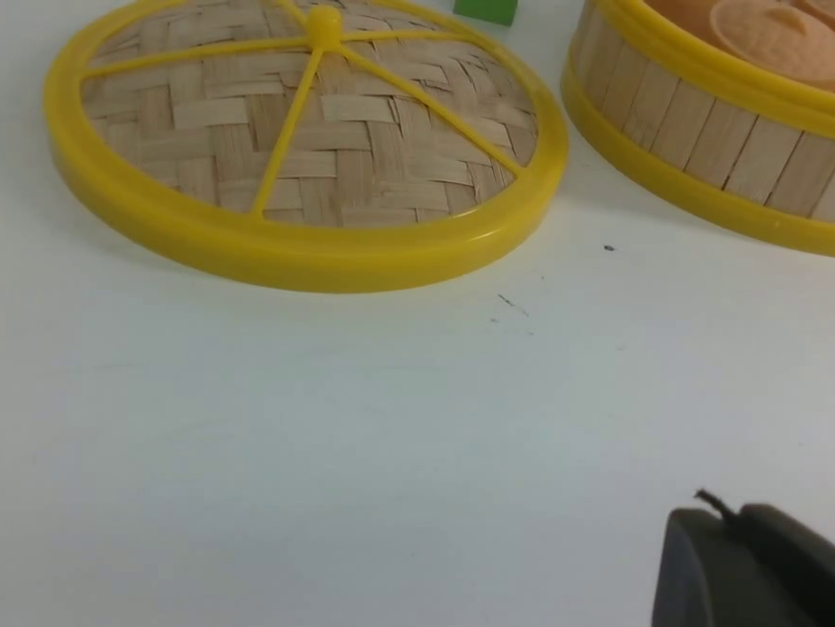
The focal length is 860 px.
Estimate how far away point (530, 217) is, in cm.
34.5
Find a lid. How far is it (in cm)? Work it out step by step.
Pixel: (333, 115)
Edge pixels: (91, 130), (563, 130)
Size in the image = 563 - 91 = 472 px
True size ≈ 20.1 cm
Depth = focal length * true size / size in the image = 860 * 20.1 / 472 = 36.6 cm
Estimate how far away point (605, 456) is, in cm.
27.2
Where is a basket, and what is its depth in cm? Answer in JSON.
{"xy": [832, 174], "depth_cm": 35.2}
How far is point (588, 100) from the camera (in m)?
0.415
